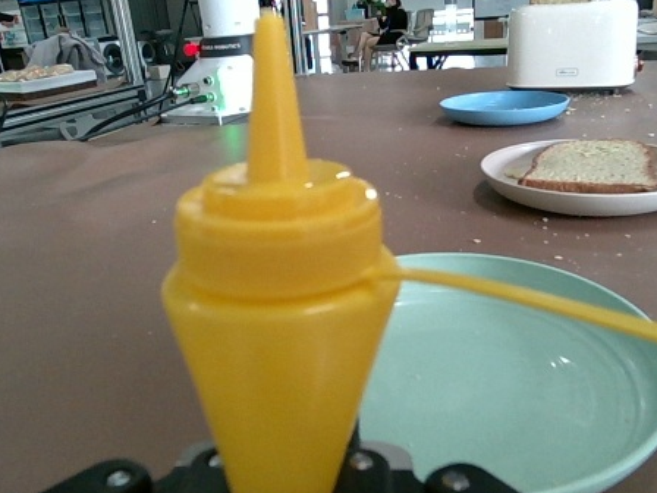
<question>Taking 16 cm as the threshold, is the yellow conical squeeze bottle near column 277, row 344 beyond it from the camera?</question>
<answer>No.</answer>
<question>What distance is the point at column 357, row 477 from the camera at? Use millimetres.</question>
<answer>114 mm.</answer>
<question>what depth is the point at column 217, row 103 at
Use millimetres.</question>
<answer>1045 mm.</answer>
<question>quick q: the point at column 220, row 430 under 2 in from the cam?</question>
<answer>No.</answer>
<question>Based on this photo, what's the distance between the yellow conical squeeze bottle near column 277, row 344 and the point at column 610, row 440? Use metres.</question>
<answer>0.189 m.</answer>
